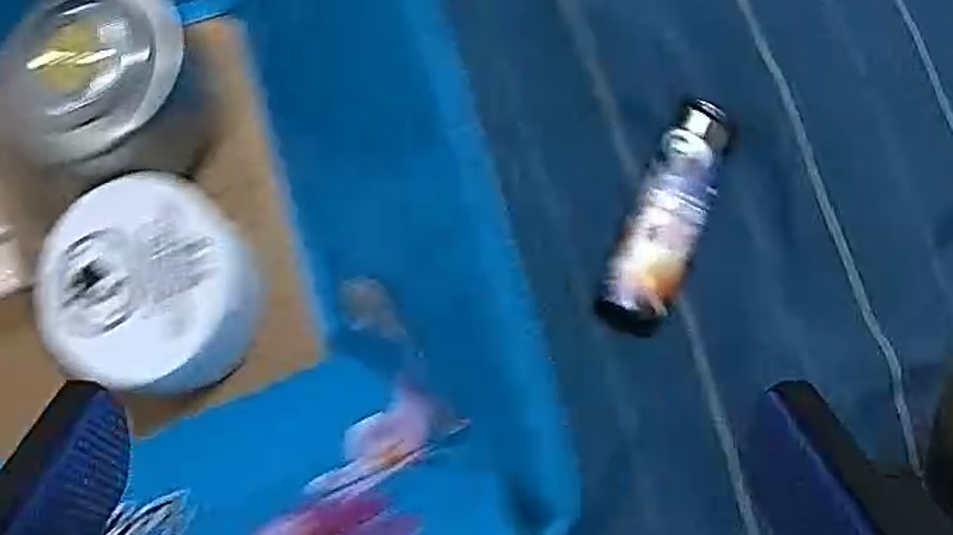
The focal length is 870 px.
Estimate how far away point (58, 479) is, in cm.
9.1
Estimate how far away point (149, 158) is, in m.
0.273
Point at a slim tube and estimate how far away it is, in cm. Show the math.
Pixel: (666, 216)
Endpoints: (623, 332), (710, 102)
Size in the image = √((710 - 623)² + (332 - 102)²) = 246 px
Real size ≈ 8.6 cm
Depth = focal length × real size / size in the image = 870 × 8.6 / 246 = 30.4 cm
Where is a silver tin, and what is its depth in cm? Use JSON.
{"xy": [95, 83], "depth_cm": 25.9}
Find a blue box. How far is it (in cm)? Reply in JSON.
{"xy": [427, 90], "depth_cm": 19.4}
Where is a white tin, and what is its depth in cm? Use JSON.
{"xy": [148, 280], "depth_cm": 25.5}
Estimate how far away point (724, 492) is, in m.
0.264
